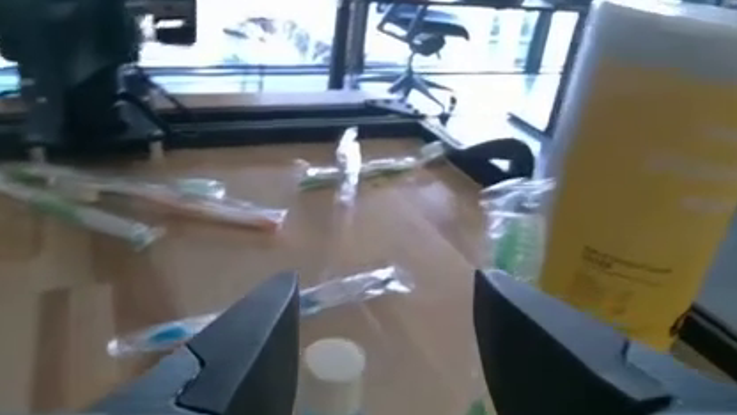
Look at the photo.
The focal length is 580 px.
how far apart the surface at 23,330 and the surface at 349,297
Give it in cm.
19.8 centimetres

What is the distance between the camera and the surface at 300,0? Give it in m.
3.173 metres

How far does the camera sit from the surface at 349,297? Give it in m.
0.389 metres

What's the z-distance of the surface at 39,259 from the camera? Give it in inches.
15.0 inches

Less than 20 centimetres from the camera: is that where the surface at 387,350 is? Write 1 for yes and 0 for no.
0

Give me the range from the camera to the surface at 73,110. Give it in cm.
52.1 centimetres

